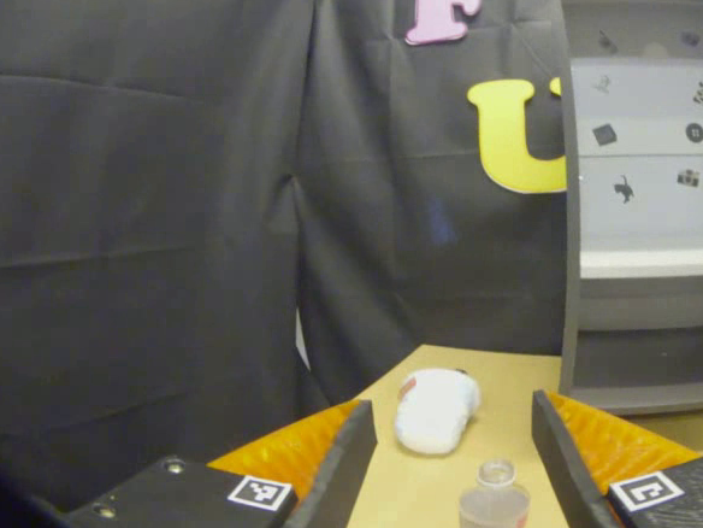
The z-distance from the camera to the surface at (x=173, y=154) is 82.5 centimetres.
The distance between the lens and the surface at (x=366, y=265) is 107.9 centimetres.
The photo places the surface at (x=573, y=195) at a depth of 34.3 centimetres.
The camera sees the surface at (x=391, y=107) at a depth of 97.6 centimetres.
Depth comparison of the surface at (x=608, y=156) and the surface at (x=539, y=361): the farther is the surface at (x=539, y=361).
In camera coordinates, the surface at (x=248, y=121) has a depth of 97.9 centimetres.
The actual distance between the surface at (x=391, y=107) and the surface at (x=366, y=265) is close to 50.3 centimetres.
